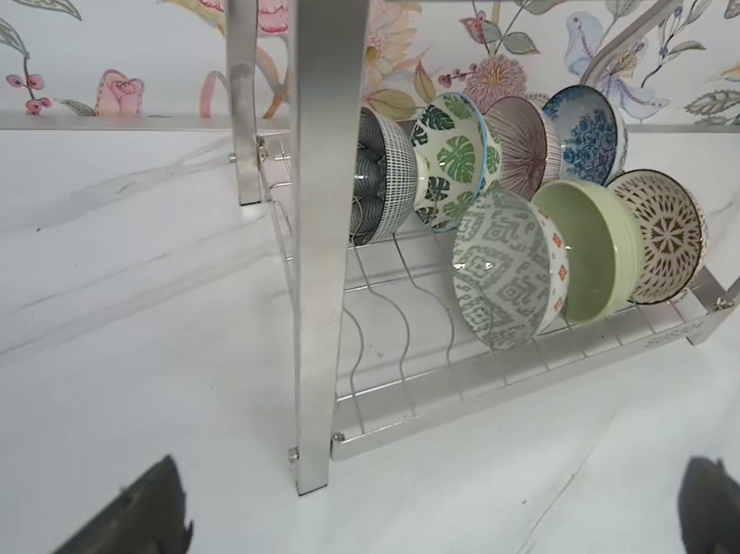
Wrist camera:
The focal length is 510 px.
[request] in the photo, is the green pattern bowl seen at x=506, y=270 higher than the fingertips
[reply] Yes.
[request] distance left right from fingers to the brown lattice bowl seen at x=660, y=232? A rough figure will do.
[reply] Roughly 204 millimeters right.
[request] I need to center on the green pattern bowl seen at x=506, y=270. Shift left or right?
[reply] The answer is right.
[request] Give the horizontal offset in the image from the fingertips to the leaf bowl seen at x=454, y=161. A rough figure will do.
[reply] 27 millimeters right, approximately.
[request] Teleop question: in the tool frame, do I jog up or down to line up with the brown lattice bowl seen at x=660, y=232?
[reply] For pointing at the brown lattice bowl seen at x=660, y=232, the required vertical shift in the gripper frame is down.
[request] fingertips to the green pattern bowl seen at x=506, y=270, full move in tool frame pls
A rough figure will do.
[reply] Measured from the fingertips in the tool frame, the green pattern bowl seen at x=506, y=270 lies 70 millimeters right, 165 millimeters down and 319 millimeters forward.
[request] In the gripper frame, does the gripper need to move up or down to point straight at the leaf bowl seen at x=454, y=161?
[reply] To aim directly at the leaf bowl seen at x=454, y=161, the end effector must shift, in its own frame, down.
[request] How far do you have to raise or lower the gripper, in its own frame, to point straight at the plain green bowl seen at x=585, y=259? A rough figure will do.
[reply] The TCP, moving up or down in the end effector's frame to center on the plain green bowl seen at x=585, y=259, needs to go 132 millimeters down.
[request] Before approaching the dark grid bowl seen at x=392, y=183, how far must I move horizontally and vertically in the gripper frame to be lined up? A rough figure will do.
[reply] To center the dark grid bowl seen at x=392, y=183 on the tool axis, the gripper moves 29 millimeters left and 79 millimeters down.
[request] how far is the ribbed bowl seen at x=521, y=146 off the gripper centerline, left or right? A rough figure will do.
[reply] Maybe 94 millimeters right.
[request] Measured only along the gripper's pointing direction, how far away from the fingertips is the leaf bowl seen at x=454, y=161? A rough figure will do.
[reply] 425 millimeters ahead.
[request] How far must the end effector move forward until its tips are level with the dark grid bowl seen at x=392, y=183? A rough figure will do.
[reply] 306 millimeters forward.
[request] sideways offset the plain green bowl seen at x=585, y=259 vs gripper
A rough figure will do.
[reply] For the plain green bowl seen at x=585, y=259: 127 millimeters right.
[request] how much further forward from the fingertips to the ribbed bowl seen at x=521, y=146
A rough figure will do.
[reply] Approx. 418 millimeters.
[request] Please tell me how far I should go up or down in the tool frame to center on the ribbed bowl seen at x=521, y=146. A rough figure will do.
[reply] The TCP, moving up or down in the gripper's own frame to center on the ribbed bowl seen at x=521, y=146, needs to go 92 millimeters down.
